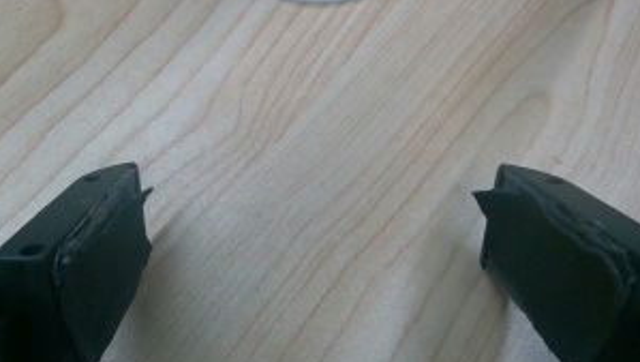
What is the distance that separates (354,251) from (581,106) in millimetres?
74

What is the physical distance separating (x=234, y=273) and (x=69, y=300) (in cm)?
4.1

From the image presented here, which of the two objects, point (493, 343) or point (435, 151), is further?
point (435, 151)

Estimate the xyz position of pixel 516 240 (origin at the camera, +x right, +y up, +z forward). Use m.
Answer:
(0.034, -0.011, 0.084)

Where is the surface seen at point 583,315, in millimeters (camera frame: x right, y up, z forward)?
(38, -20, 69)

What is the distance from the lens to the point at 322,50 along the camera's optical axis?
13.0 centimetres

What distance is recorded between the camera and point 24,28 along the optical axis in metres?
0.126

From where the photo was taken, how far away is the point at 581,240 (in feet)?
0.228

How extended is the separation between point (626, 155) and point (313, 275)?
3.31 inches

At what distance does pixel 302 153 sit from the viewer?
0.374 feet

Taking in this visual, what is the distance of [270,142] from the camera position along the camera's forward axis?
115 millimetres

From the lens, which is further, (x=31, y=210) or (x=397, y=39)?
(x=397, y=39)

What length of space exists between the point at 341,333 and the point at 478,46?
89 millimetres

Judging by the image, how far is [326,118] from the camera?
0.119 m

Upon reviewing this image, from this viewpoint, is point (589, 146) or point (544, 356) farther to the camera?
point (589, 146)

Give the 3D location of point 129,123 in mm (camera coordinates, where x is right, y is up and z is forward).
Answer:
(-48, 15, 115)

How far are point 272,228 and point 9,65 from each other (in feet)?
0.283

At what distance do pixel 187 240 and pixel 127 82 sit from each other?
4.9 centimetres

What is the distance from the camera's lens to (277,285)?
0.323 ft

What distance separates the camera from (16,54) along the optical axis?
122mm

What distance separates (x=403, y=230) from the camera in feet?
0.351
